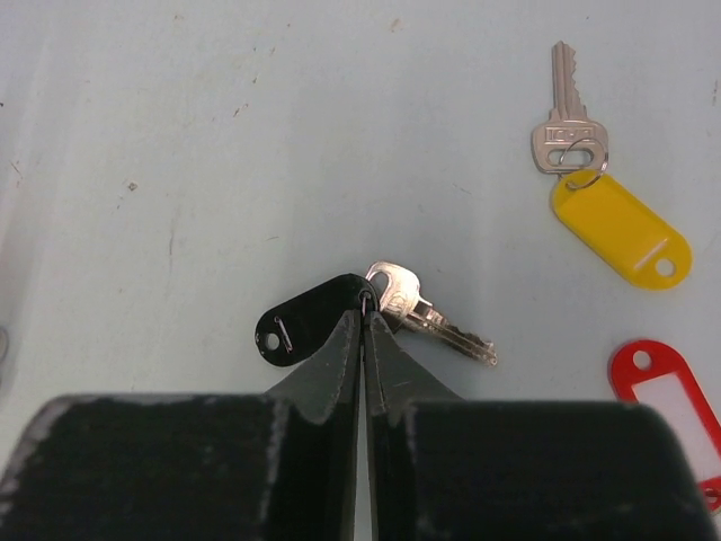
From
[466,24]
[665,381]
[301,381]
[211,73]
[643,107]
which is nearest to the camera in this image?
[301,381]

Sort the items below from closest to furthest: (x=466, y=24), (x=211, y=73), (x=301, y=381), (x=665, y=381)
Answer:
1. (x=301, y=381)
2. (x=665, y=381)
3. (x=466, y=24)
4. (x=211, y=73)

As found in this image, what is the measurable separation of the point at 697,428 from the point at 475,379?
64 millimetres

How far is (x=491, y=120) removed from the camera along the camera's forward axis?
0.543 feet

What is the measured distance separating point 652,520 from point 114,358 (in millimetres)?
193

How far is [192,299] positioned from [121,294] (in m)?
0.03

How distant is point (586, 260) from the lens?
0.15m

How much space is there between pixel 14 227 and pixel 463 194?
0.674 ft

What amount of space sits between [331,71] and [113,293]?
0.13 m

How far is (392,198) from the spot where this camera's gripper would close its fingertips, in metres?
0.05

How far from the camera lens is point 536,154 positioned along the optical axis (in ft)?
0.52

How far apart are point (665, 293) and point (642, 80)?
0.08m

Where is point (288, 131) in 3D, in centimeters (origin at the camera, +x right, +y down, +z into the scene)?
(-3.2, -5.9, 18.4)

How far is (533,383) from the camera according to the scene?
0.467ft

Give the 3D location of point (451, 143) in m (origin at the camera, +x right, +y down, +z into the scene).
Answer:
(0.032, -0.049, 0.167)

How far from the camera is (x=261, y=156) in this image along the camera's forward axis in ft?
0.60

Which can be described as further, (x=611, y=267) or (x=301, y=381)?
(x=611, y=267)

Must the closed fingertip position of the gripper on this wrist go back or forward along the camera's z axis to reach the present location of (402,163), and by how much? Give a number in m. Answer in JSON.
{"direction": "forward", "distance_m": 0.020}

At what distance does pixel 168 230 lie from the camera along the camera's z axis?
186mm

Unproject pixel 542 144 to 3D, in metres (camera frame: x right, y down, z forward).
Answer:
(0.064, -0.046, 0.158)

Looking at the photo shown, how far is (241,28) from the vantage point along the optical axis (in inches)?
7.93

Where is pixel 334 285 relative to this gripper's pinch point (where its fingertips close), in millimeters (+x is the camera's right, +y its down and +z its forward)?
(-10, -12, 10)

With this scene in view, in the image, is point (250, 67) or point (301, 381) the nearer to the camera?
point (301, 381)

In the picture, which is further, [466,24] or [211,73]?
[211,73]

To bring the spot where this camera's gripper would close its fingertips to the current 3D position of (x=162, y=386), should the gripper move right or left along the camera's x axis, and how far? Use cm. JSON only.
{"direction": "left", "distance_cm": 7.8}

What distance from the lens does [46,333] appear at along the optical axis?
18.8 cm

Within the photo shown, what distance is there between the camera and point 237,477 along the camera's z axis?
0.102ft
